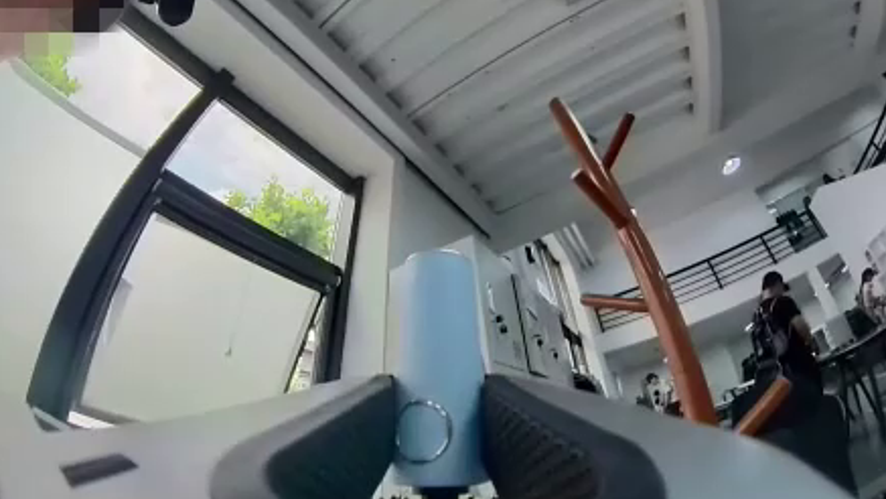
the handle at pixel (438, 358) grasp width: 3.3 cm
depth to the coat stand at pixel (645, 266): 31.8 cm
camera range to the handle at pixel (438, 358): 10.5 cm
